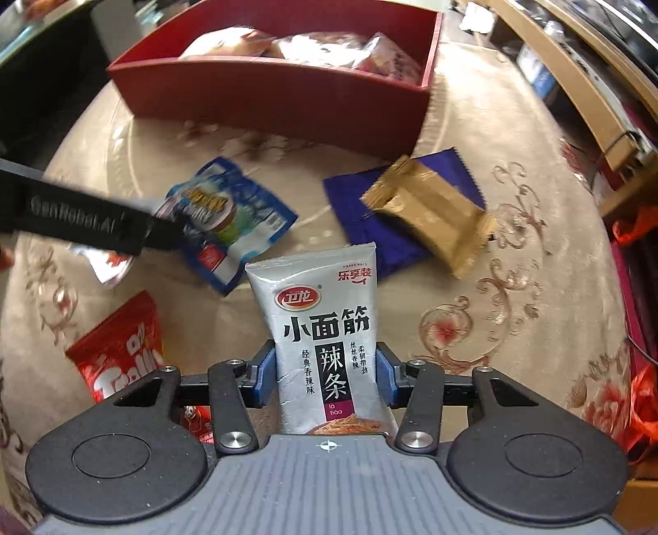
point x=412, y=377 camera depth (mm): 96
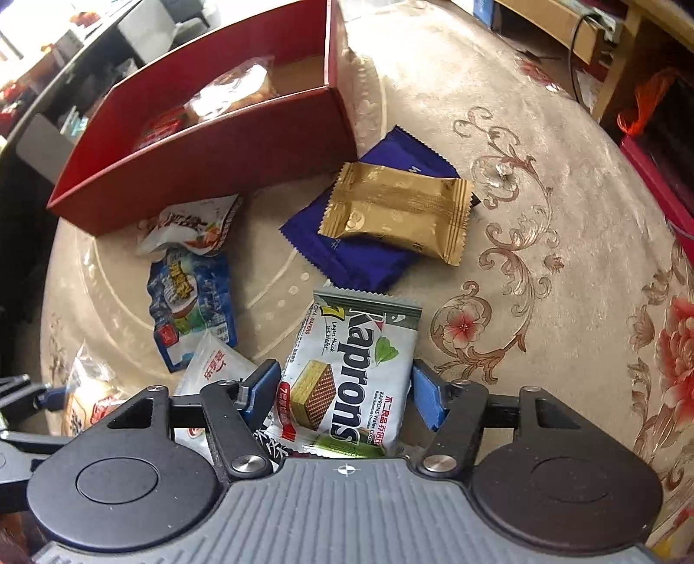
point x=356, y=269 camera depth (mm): 170
